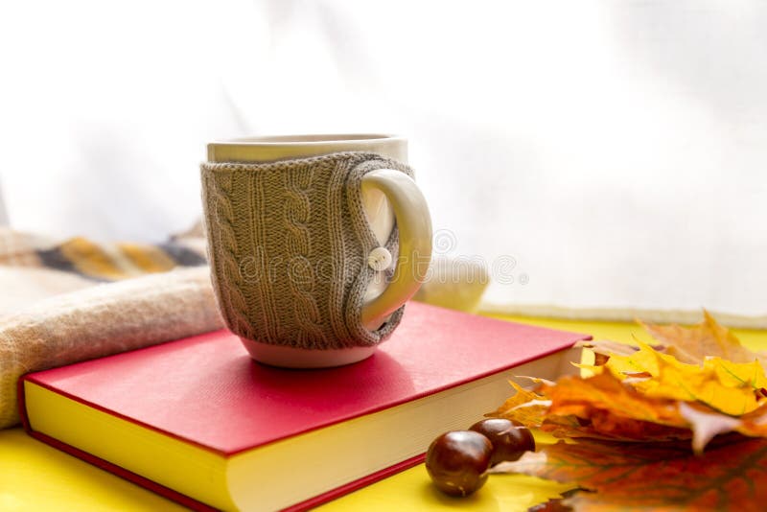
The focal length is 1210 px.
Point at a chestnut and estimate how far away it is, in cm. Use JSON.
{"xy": [459, 461], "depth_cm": 50.8}
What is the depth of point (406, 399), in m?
0.547
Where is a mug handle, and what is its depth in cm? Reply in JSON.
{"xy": [407, 238], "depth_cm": 55.4}
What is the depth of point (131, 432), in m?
0.533
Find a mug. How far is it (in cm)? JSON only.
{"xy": [314, 244], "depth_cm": 55.7}
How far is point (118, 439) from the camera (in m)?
0.542
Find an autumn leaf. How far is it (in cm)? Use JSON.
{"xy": [596, 411], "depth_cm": 51.0}
